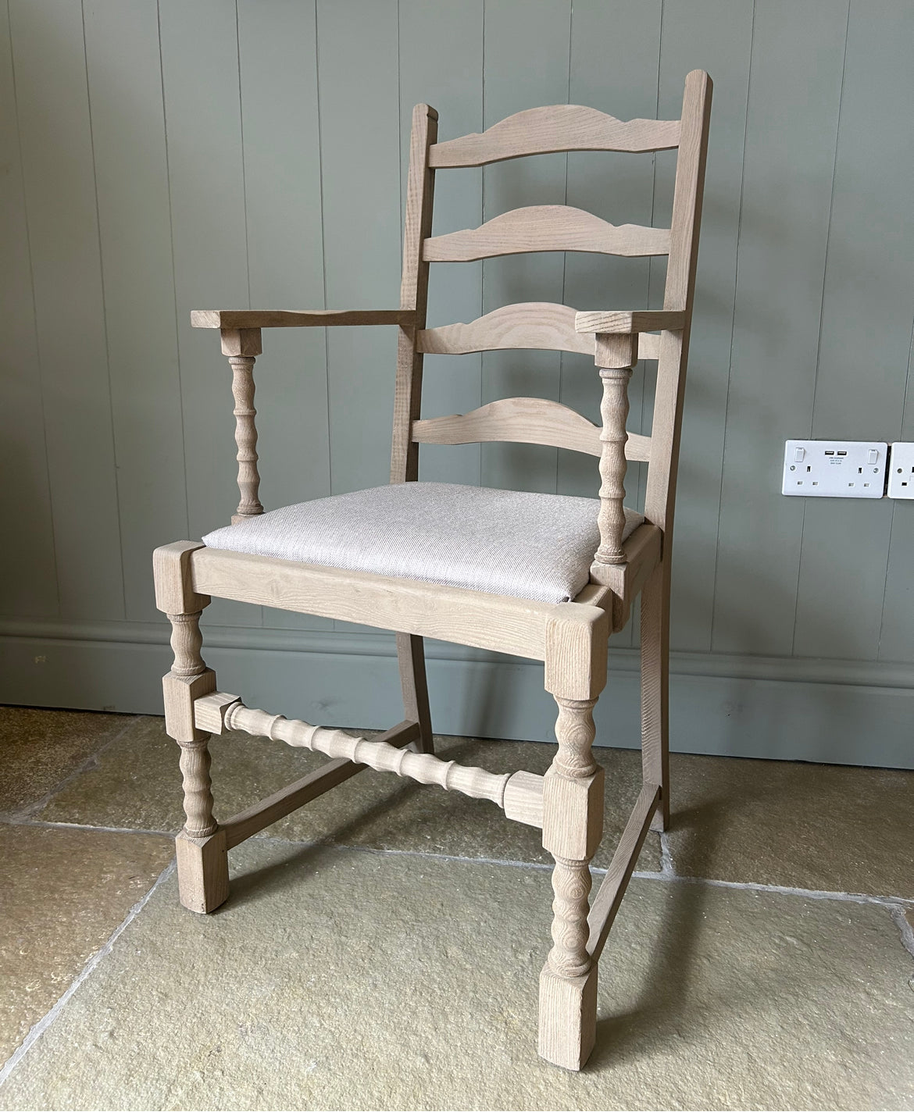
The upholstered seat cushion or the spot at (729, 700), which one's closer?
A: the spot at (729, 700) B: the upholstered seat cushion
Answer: B
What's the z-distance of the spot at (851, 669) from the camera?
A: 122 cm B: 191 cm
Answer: B
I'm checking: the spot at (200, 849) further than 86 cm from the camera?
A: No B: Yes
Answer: B
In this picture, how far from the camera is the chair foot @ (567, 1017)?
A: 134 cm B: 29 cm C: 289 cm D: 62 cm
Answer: A
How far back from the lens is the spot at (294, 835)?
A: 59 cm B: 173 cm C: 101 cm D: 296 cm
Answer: B
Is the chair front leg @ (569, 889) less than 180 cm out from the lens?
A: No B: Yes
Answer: B
